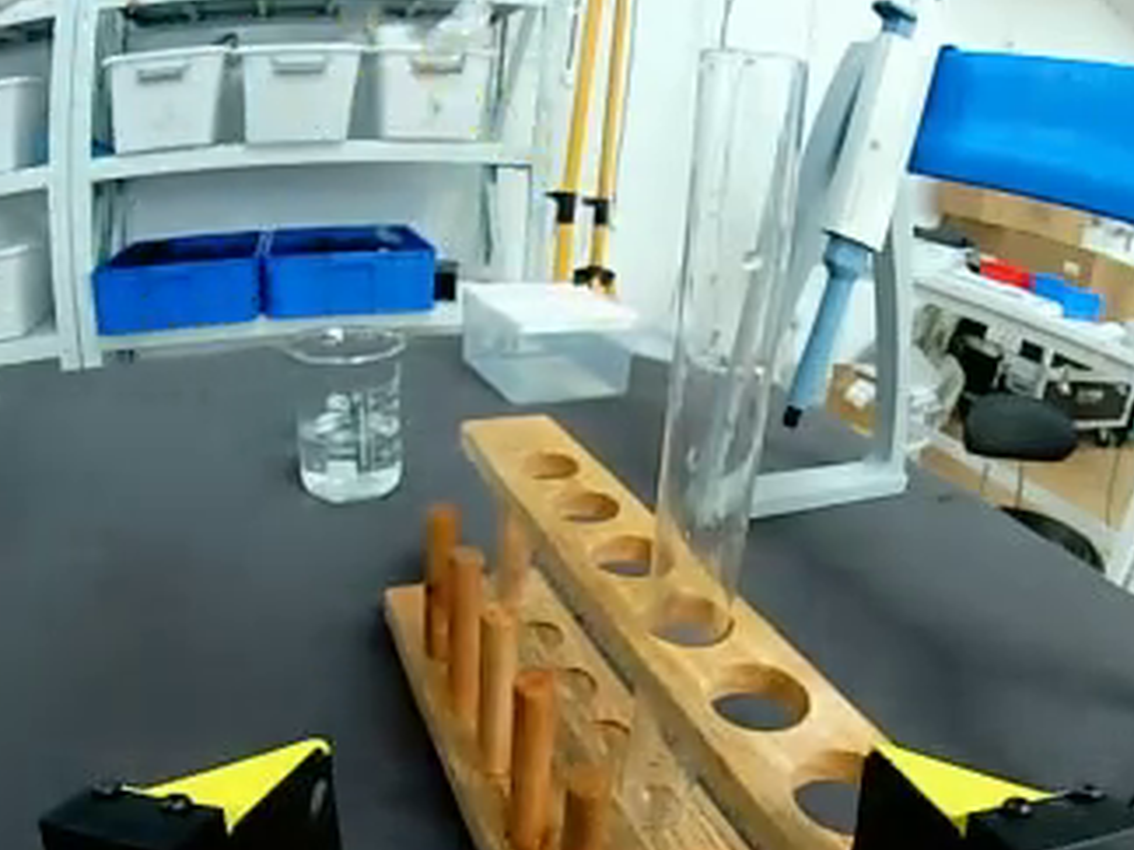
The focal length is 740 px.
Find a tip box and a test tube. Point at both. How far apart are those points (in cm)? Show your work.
Tip box: pixel (537, 334), depth ≈ 52.2 cm
Test tube: pixel (729, 306), depth ≈ 13.2 cm
Offset in the image plane ≈ 10.7 cm
Depth offset = 52.2 - 13.2 = 39.0 cm
Distance = √(offset in the image plane² + depth offset²) = √(10.7² + 39.0²) = 40.4 cm
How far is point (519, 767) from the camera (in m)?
0.17
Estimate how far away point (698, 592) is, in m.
0.16
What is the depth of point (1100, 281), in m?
2.48
